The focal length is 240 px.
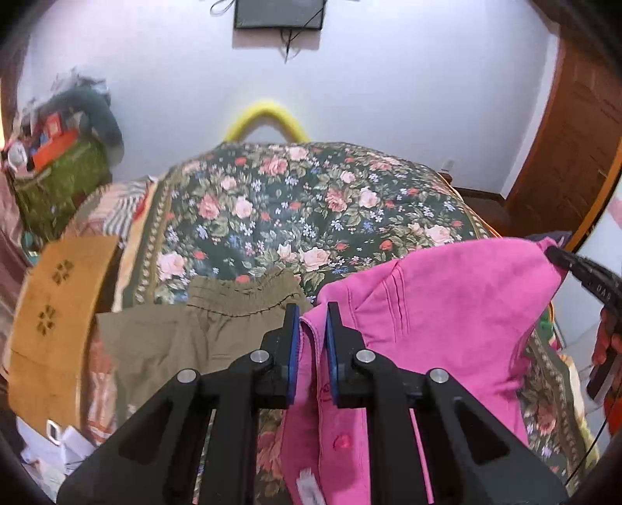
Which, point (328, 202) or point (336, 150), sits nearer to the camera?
point (328, 202)

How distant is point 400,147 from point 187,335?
150.7cm

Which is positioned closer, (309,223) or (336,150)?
(309,223)

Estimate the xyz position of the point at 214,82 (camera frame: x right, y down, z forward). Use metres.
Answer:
(-0.485, -0.829, 0.893)

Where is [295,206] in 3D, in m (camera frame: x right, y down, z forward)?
(-0.034, -0.089, 0.473)

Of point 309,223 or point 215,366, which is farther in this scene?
point 309,223

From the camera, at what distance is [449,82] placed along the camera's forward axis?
3.286 ft

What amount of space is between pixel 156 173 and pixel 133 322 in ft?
4.205

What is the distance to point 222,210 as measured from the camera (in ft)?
1.450

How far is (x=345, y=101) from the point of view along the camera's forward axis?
3.586ft

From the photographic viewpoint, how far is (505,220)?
1557 mm

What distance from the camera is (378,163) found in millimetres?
550

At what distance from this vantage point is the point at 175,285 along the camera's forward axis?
0.335 m

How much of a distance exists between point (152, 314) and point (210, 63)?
1155mm

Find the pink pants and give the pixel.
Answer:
(446, 310)

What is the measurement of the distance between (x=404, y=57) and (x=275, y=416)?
4.896 feet

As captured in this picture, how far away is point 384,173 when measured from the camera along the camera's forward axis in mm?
519

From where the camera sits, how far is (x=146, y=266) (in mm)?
347
